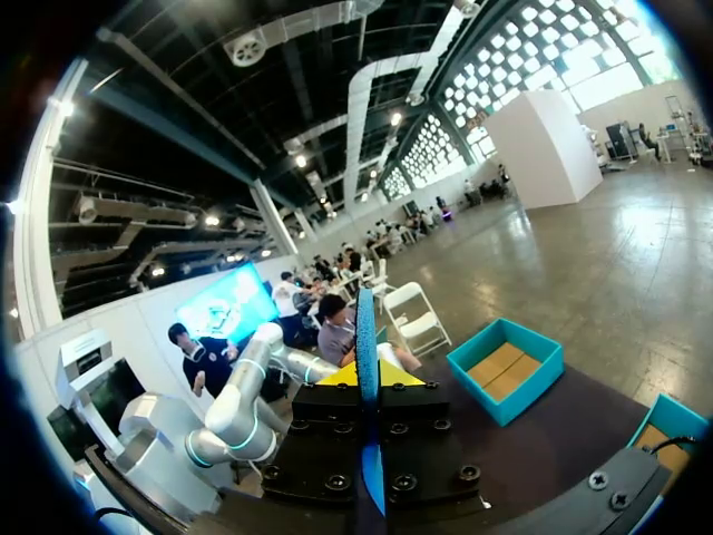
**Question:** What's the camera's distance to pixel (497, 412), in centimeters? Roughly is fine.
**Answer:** 55

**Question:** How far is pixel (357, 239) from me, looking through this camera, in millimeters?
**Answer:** 8041

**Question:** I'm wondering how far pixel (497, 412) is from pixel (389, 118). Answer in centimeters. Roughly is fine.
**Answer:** 798

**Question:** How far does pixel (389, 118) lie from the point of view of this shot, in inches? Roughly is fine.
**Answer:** 251

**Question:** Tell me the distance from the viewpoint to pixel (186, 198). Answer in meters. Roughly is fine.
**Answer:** 4.27

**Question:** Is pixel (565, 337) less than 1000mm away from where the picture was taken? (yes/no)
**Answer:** no

